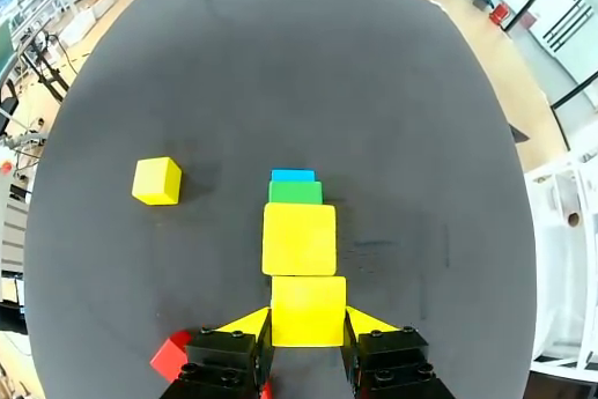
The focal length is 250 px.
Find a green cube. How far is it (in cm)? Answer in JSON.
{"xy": [295, 192], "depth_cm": 13.1}
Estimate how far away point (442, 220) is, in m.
0.208
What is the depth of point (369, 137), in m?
0.216
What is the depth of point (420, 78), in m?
0.250
